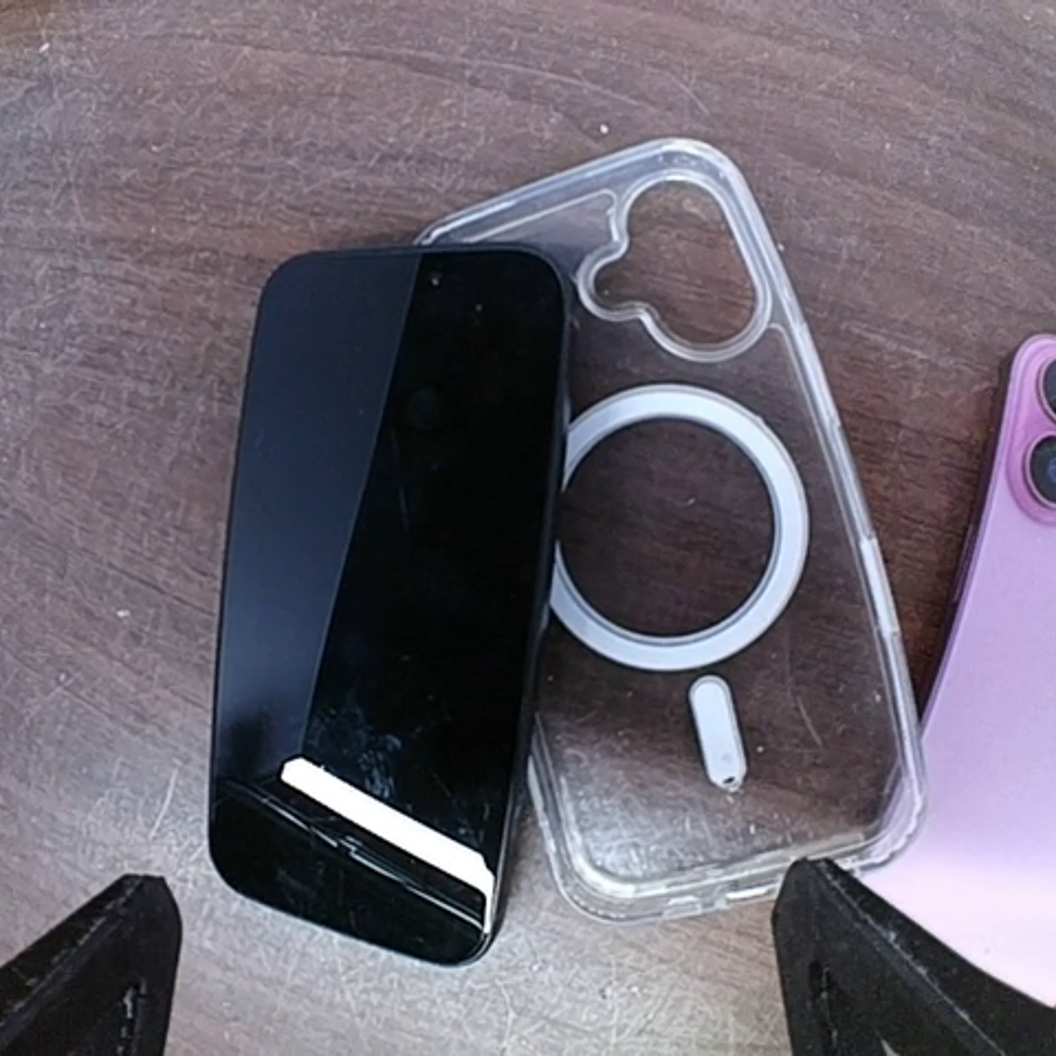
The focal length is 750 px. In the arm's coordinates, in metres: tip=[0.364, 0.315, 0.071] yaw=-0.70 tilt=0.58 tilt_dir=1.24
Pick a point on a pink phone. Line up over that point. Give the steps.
Pink phone: at (1039, 720)
Going straight down, the gripper lands at: (529, 829)
Offset right in the image: about 0.108 m
Offset up in the image: about 0.014 m
Image right, in the arm's axes = (cos(yaw), sin(yaw)) = (cos(-0.70), sin(-0.70)) = (0.765, -0.644)
Image up, in the arm's axes = (-sin(yaw), cos(yaw)) = (0.644, 0.765)
Move = offset right * image right + offset up * image up = 0.108 * (0.765, -0.644) + 0.014 * (0.644, 0.765) = (0.092, -0.059) m
New position = tip + move = (0.364, 0.315) + (0.092, -0.059) = (0.456, 0.256) m
Distance to move = sqrt(0.092^2 + (-0.059)^2) = 0.109 m
Lined up before the move (within 0.02 m)? 0.109 >= 0.02, so no
